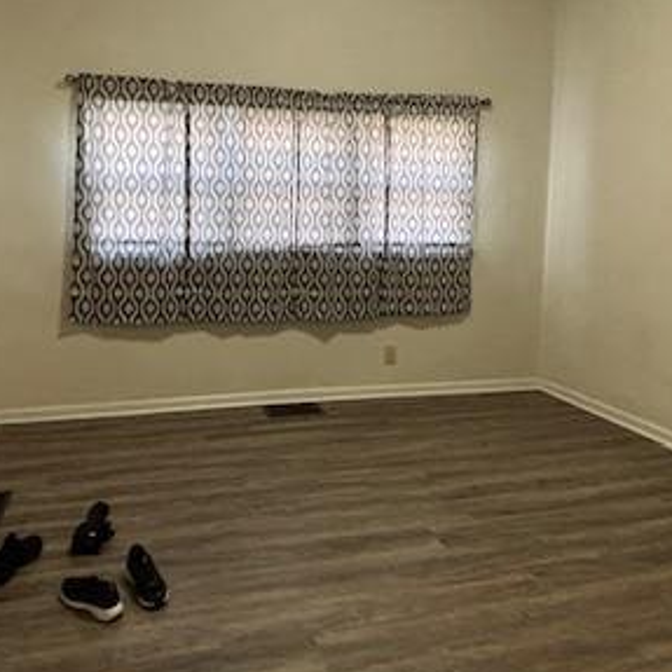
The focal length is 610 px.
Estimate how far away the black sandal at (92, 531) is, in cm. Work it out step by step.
Edges: (106, 501), (71, 555)
True span ≈ 24.7 cm
Span in pixels = √((106 − 71)² + (555 − 501)²) = 64 px
Distance = focal length × true span / span in pixels = 610 × 24.7 / 64 = 235.4 cm
